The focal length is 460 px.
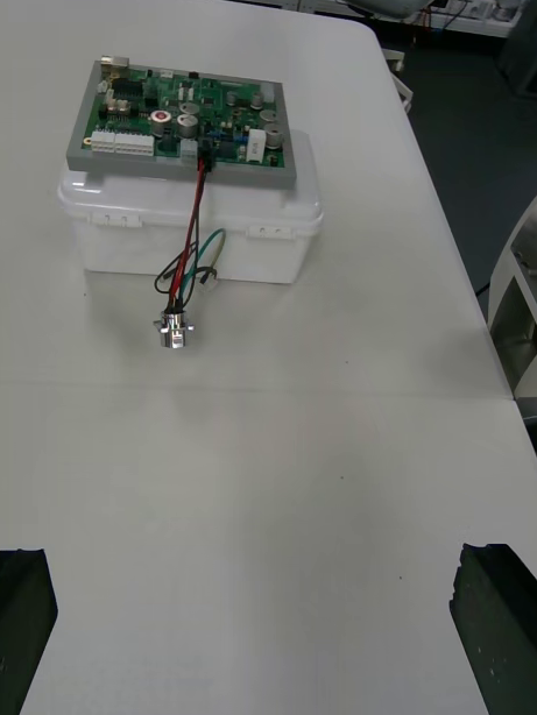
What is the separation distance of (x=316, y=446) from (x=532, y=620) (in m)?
0.353

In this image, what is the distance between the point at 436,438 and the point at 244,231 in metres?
0.280

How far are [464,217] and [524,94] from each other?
1.225 m

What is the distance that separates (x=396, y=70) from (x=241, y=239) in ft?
8.118

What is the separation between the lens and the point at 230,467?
15.96 inches

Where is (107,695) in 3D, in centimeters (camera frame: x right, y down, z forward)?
(-10.8, 22.8, 30.4)

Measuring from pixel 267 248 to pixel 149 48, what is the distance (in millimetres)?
567

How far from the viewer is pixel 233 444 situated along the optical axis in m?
0.418

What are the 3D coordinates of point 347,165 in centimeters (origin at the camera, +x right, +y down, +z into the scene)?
(12.0, -29.2, 69.2)

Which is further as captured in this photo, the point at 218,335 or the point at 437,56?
the point at 437,56

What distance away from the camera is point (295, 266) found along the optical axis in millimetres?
490

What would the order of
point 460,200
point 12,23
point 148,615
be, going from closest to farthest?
point 148,615
point 12,23
point 460,200

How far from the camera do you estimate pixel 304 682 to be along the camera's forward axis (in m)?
0.327

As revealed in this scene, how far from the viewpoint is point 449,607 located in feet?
1.221

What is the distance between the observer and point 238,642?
33.4 centimetres

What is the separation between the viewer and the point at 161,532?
36.6cm

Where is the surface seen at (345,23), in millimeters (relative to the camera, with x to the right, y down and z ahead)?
(168, -732, 988)

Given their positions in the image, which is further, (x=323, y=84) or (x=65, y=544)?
(x=323, y=84)

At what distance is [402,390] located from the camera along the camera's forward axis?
0.483 metres

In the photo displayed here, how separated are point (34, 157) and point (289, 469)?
20.10 inches

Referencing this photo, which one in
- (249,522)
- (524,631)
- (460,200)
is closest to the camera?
(524,631)

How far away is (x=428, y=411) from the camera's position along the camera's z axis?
1.558 feet
